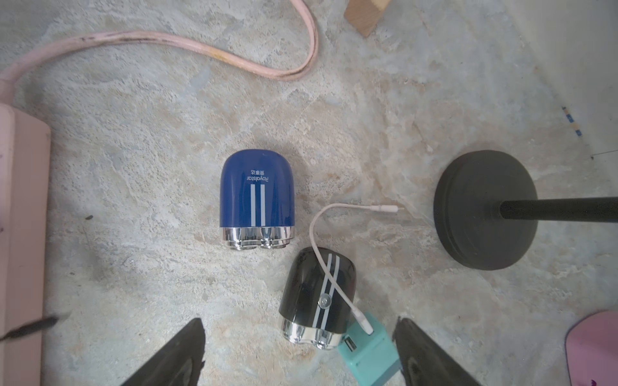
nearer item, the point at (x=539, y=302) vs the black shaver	the black shaver
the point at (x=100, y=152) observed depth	16.6 cm
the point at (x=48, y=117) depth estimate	16.0 cm
